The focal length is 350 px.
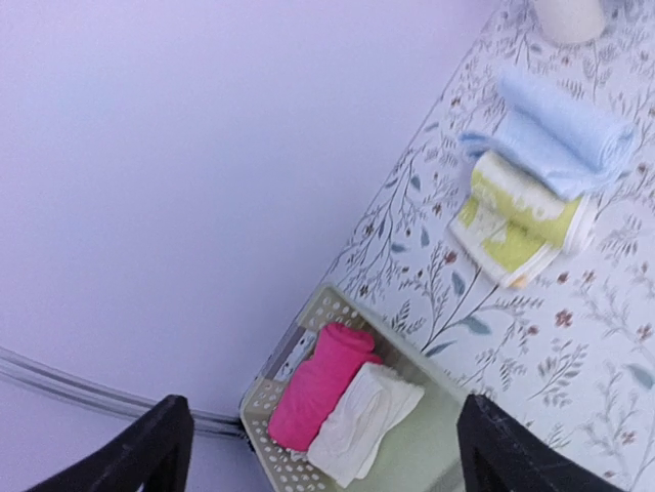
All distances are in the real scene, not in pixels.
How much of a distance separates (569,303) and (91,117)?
20.30 inches

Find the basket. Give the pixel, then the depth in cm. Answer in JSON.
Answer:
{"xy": [268, 431], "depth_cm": 37.3}

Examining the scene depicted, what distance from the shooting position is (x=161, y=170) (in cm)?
36.7

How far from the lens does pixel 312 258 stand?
51.1 centimetres

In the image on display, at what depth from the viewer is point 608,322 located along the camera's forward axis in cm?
22.7

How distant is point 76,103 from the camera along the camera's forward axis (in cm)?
29.0

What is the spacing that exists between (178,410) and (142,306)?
1.238 ft

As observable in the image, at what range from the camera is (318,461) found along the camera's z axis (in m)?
0.326

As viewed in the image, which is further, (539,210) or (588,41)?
(588,41)

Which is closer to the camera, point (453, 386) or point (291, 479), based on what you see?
point (453, 386)

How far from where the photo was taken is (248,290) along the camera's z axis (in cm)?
47.9

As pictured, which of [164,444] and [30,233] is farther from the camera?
[30,233]

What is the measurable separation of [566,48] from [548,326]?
383mm

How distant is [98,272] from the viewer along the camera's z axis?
36.9 cm

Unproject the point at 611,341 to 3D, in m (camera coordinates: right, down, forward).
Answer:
(0.243, 0.085, 0.218)

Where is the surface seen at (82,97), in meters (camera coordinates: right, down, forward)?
(-0.261, -0.154, 0.292)

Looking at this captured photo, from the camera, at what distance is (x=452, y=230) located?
15.01 inches

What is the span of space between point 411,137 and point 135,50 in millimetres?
403
